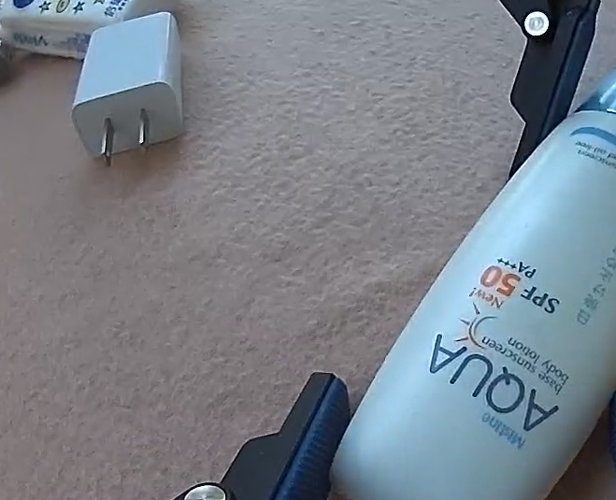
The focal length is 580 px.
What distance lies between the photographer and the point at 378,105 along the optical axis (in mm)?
187

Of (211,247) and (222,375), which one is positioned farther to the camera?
(211,247)

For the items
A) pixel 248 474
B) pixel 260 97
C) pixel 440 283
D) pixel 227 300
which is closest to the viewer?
pixel 248 474

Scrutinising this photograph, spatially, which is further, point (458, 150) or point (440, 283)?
point (458, 150)

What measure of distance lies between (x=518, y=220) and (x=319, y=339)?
0.056 m

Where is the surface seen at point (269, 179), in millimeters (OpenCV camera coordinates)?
(-12, -21, 172)

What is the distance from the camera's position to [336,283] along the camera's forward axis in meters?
0.148

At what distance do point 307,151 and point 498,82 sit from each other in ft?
0.242

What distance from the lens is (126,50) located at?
18.4 cm

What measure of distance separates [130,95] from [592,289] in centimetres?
14.3

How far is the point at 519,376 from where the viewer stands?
0.322 feet

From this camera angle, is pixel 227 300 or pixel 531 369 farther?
pixel 227 300

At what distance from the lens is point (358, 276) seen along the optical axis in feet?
0.487

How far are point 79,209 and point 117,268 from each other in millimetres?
30

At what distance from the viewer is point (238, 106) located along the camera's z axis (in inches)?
7.60

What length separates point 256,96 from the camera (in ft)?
0.641

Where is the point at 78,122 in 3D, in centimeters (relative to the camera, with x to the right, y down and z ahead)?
(-7.7, -3.9, 17.4)

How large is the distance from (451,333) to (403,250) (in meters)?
0.048

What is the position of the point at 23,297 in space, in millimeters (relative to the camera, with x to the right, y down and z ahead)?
(-86, 14, 157)

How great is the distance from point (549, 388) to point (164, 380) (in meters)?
0.090

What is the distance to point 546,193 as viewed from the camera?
0.118 metres

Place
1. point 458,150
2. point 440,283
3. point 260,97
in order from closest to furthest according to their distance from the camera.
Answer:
1. point 440,283
2. point 458,150
3. point 260,97

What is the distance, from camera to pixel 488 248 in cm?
11.6
